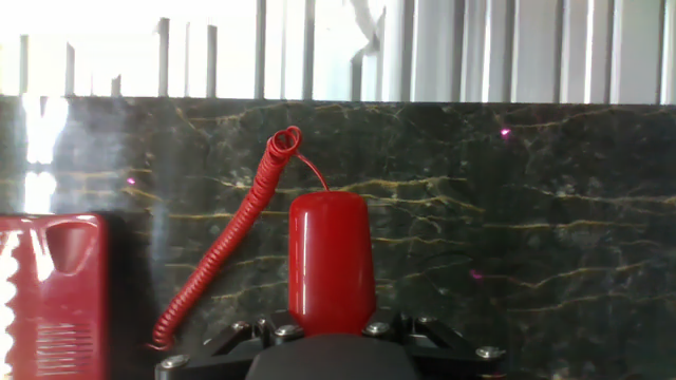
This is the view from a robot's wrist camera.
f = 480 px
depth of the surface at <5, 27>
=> About 40.1 centimeters.
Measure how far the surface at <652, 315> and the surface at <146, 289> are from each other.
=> About 41.0 centimeters.
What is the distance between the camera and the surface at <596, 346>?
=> About 38.2 centimeters.
